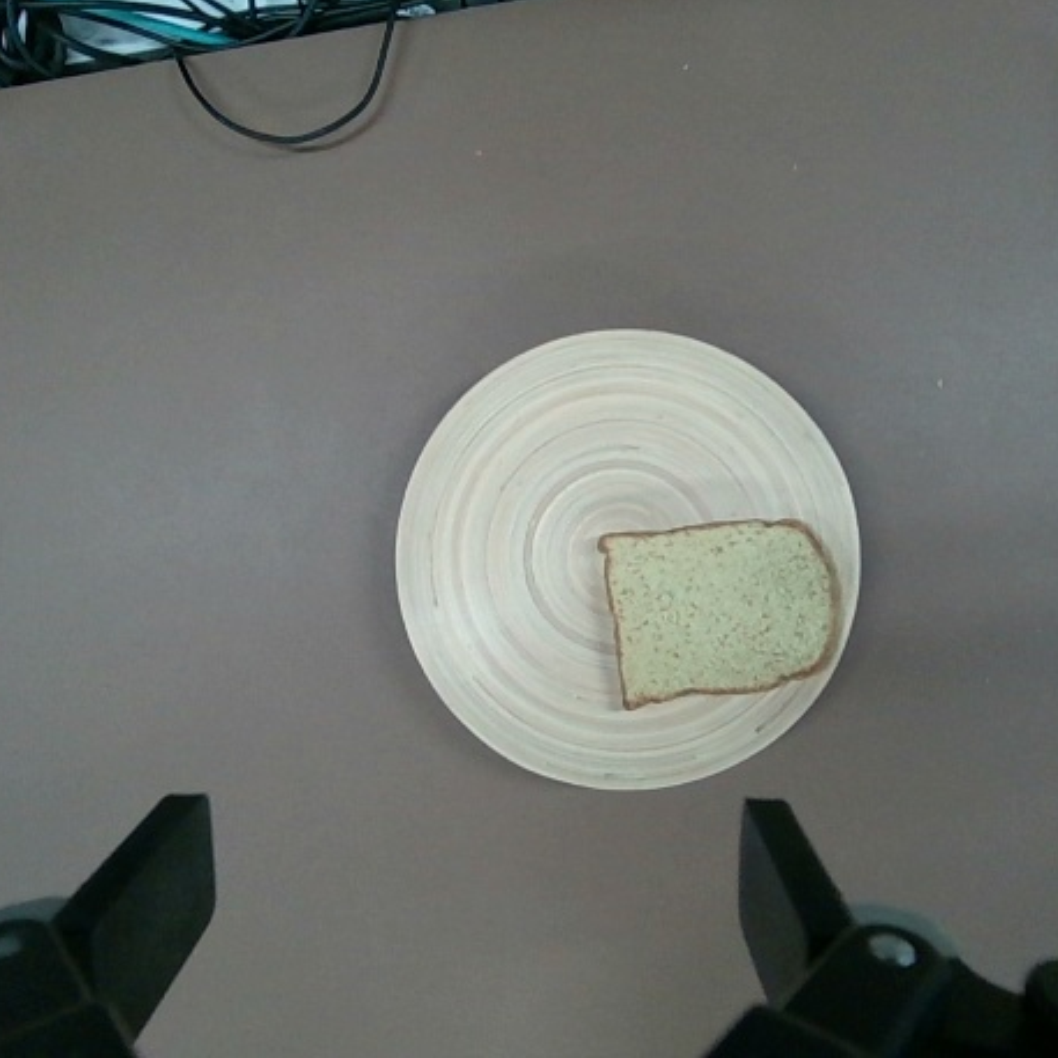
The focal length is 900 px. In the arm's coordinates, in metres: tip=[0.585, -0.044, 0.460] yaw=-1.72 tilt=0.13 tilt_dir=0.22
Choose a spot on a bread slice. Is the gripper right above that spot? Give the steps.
Bread slice: at (723, 607)
Spot straight below the gripper: (553, 626)
Gap right in the picture ≈ 0.112 m
Gap up in the picture ≈ 0.013 m
Picture right, in the arm's axes = (cos(yaw), sin(yaw)) = (cos(-1.72), sin(-1.72)) = (-0.149, -0.989)
Picture up, in the arm's axes = (-sin(yaw), cos(yaw)) = (0.989, -0.149)
Move = gap right × picture right + gap up × picture up = 0.112 × (-0.149, -0.989) + 0.013 × (0.989, -0.149) = (-0.004, -0.113) m
Target = tip + move = (0.585, -0.044) + (-0.004, -0.113) = (0.581, -0.157) m
Distance to move = √((-0.004)² + (-0.113)²) = 0.113 m
Lined up (within 0.02 m)? 0.113 ≥ 0.02, so no
